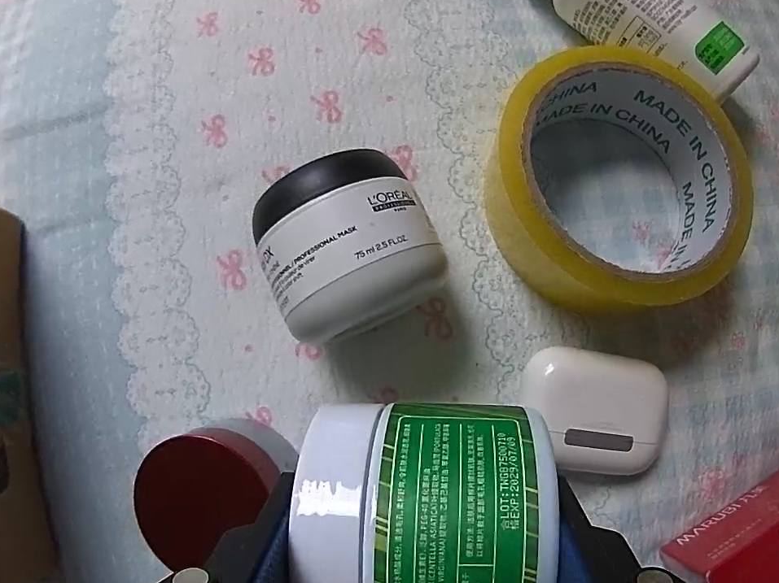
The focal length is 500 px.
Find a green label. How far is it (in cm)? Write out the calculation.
Location: (457, 472)
Endpoints: (375, 532), (538, 534)
Size in the image = sqrt((538 - 375)^2 + (534 - 532)^2) = 163 px
Real size ≈ 3.2 cm
Distance from the camera = focal length * real size / size in the image = 500 * 3.2 / 163 = 9.8 cm
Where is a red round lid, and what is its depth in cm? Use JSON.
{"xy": [204, 483], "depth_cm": 14.3}
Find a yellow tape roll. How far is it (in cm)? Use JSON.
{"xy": [629, 90], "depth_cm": 15.9}
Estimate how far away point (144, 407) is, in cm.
17.9
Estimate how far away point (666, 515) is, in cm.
17.9
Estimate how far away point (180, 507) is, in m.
0.14
